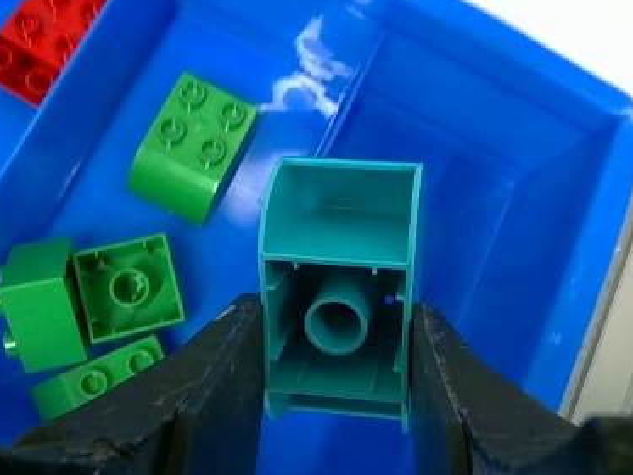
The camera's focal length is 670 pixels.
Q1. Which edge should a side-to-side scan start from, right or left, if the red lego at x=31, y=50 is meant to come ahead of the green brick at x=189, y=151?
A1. Left.

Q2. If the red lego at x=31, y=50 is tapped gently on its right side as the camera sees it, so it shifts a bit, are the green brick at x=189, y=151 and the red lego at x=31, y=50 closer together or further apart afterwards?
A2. Further apart.

